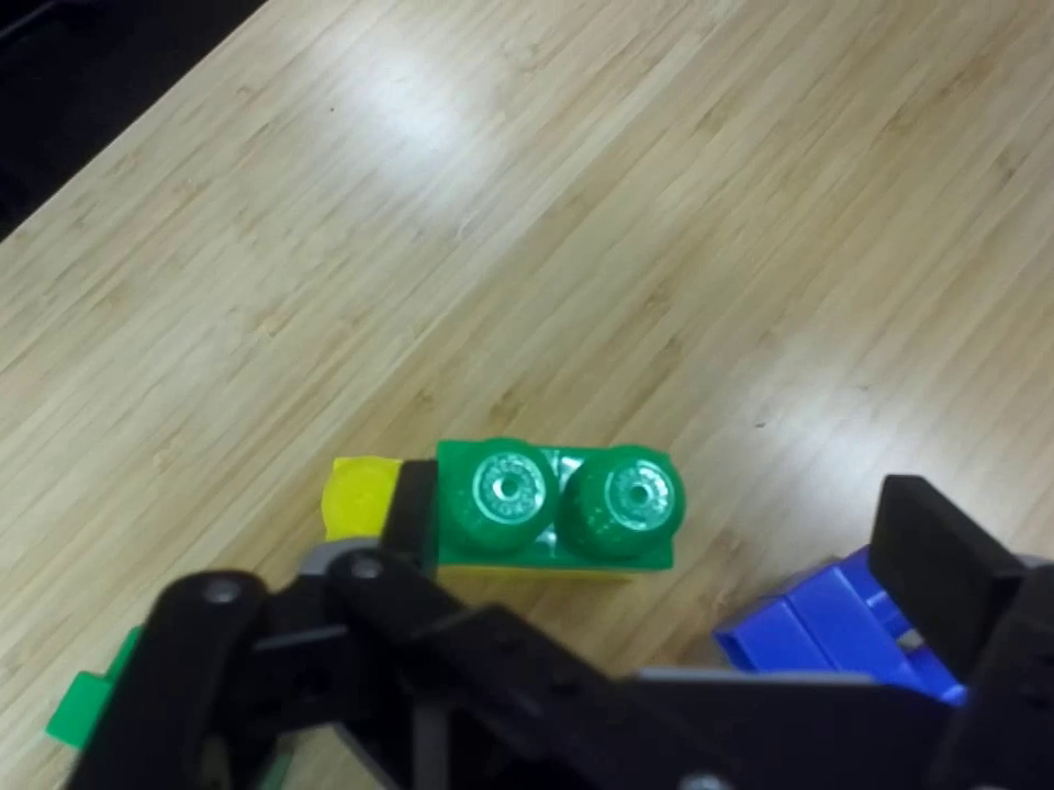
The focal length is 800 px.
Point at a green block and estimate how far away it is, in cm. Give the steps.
Position in the image: (549, 508)
Edges: (556, 568), (562, 447)
Size in pixels = √((562 - 556)² + (568 - 447)²) = 121 px
Physical size ≈ 3.2 cm
Depth = focal length · physical size / size in pixels = 800 · 3.2 / 121 = 21.2 cm
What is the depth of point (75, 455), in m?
0.286
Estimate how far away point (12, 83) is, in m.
1.194
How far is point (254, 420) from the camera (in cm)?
28.7
